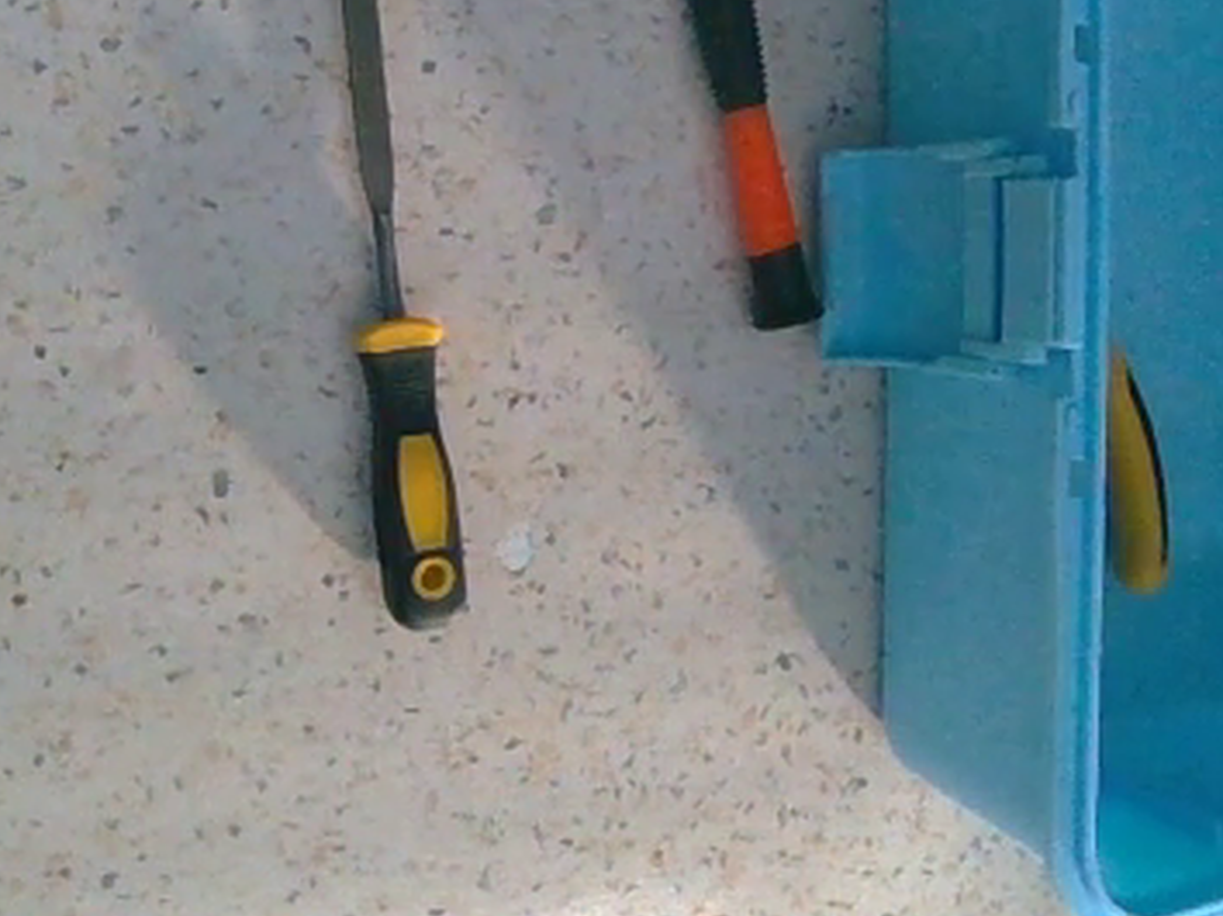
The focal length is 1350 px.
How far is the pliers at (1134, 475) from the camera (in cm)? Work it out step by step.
Physical size ≈ 6.0 cm
Edges: (1127, 360), (1141, 591)
Size in the image = √((1141 - 1127)² + (591 - 360)²) = 231 px
Depth = focal length × physical size / size in the image = 1350 × 6.0 / 231 = 35.1 cm
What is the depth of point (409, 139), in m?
0.27
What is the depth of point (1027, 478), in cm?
26.5
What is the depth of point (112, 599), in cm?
25.2
